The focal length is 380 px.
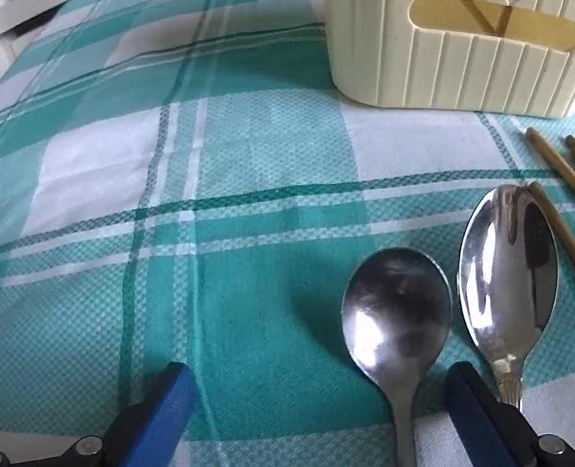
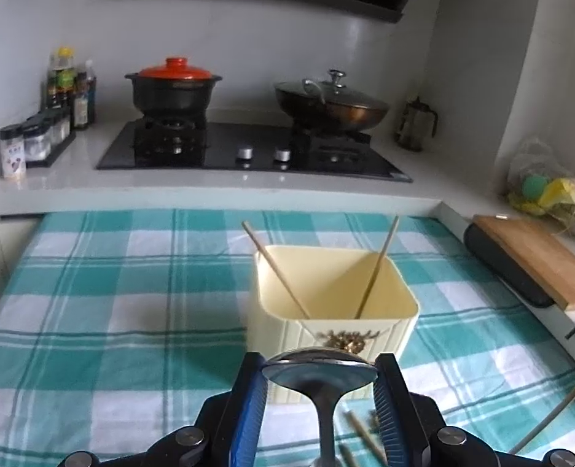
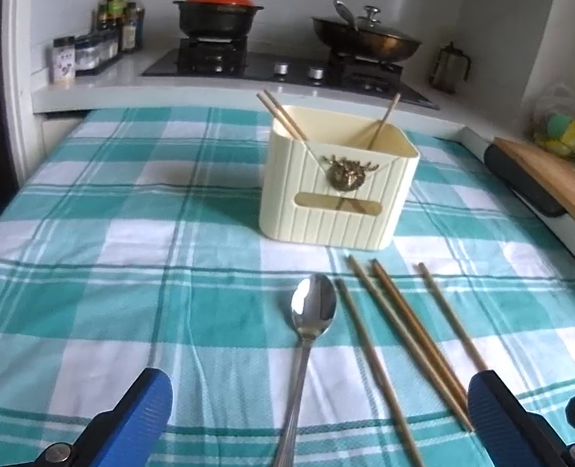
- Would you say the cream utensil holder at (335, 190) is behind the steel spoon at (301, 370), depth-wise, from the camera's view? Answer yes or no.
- yes
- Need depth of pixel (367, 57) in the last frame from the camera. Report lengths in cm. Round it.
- 94 centimetres
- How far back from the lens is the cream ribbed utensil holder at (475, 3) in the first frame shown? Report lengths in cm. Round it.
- 14 centimetres
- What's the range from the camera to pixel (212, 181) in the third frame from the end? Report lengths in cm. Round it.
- 17 centimetres
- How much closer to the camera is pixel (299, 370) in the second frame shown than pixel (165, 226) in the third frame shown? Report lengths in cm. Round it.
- 32 centimetres
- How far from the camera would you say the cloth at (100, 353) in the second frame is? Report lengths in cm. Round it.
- 40 centimetres
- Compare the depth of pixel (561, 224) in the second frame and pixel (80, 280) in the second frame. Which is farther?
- pixel (561, 224) in the second frame
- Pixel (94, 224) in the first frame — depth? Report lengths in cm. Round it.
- 16 centimetres
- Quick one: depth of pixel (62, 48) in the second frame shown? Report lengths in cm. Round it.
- 88 centimetres
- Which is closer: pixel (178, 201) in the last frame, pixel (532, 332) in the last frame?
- pixel (532, 332) in the last frame
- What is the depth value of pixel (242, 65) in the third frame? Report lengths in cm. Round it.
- 95 centimetres
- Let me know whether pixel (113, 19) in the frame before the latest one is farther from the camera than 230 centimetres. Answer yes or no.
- no
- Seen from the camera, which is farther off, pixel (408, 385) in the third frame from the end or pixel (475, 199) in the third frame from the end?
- pixel (475, 199) in the third frame from the end
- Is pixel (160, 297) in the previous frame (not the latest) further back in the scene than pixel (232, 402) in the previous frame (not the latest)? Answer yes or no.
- yes
